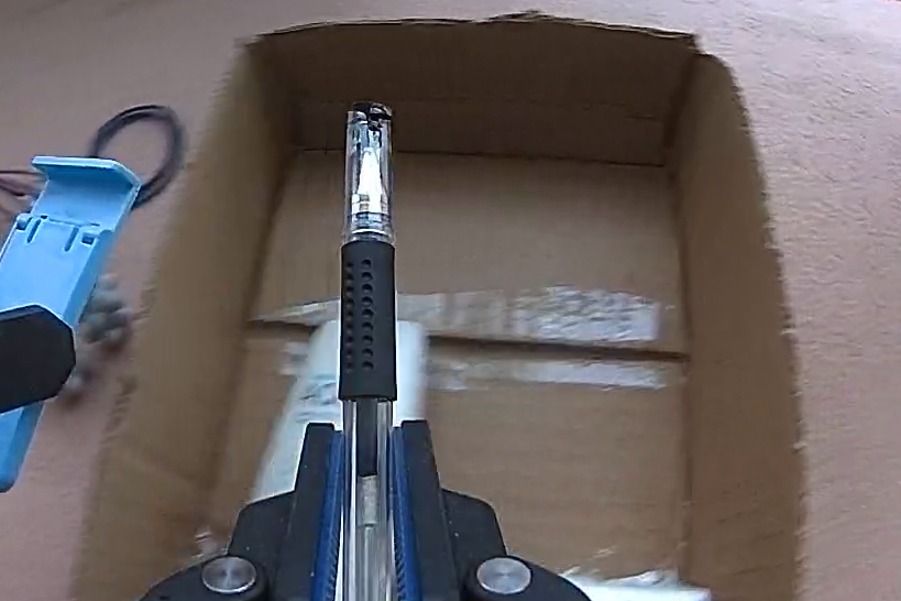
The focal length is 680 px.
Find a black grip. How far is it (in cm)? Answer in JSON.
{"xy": [364, 310], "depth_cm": 12.7}
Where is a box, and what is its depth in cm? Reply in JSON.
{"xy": [591, 275], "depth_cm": 22.9}
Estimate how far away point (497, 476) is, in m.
0.203
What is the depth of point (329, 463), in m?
0.106
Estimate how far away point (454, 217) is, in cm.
24.9
